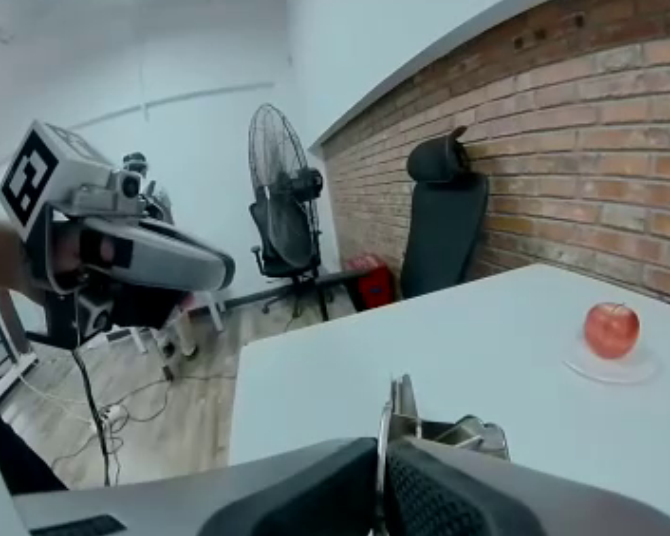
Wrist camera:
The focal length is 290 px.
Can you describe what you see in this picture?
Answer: A gripper reaches over a white table with a red apple on a small plate, while another hand-held device with a black-and-white marker is at the left, and a large fan, office chairs and a brick wall are in the background.
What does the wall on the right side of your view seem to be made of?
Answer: It seems to be made of brick.
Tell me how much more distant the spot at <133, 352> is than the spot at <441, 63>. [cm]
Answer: 157
